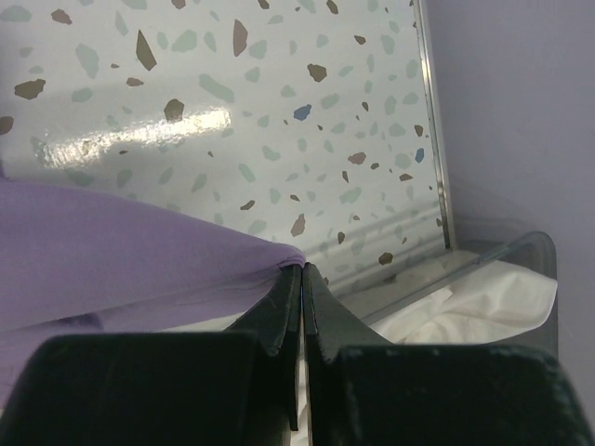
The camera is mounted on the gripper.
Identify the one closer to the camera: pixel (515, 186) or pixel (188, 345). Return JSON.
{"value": "pixel (188, 345)"}
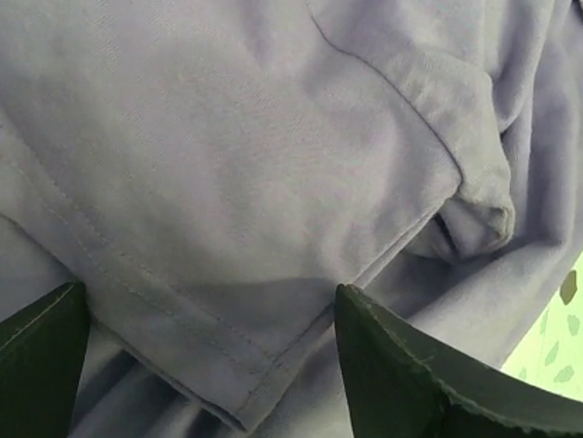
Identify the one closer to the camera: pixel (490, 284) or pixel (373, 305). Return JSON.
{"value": "pixel (373, 305)"}
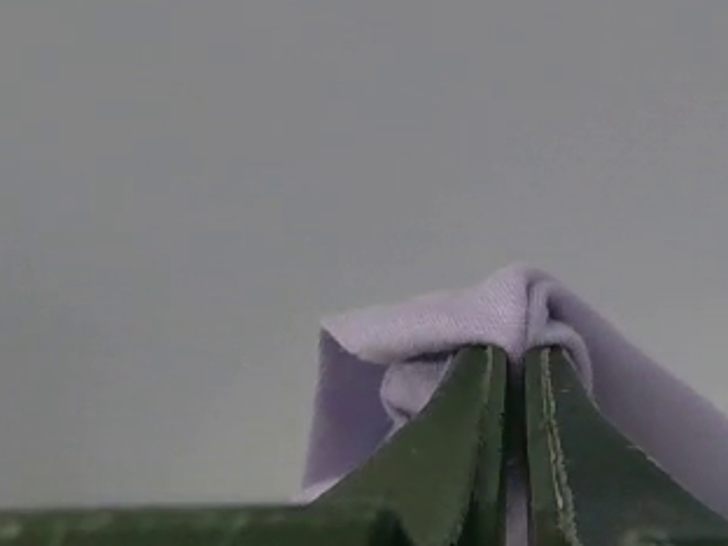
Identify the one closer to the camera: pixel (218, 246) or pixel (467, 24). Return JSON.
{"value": "pixel (467, 24)"}
